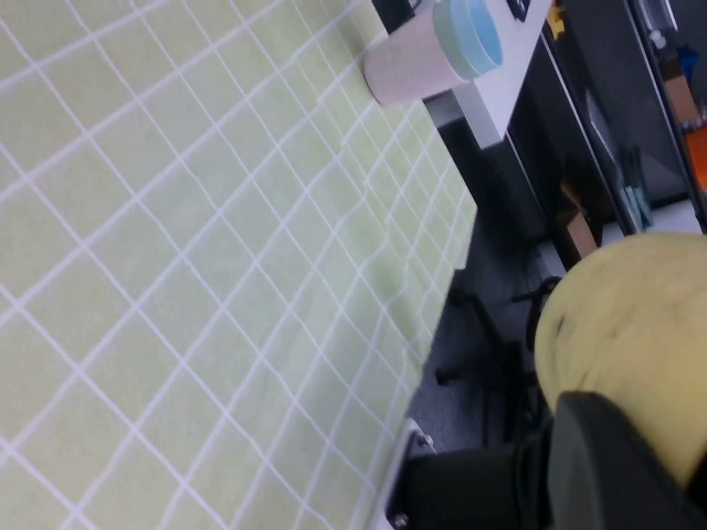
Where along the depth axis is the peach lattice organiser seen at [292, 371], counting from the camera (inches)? There isn't a peach lattice organiser in this view.
How far would I have to move to get from the spot at [94, 495] to the spot at [2, 401] in a straight line (inches)? Approx. 2.3 inches
At what distance from the camera does the cup seen at [415, 60] appear (inches)? Approx. 24.1 inches
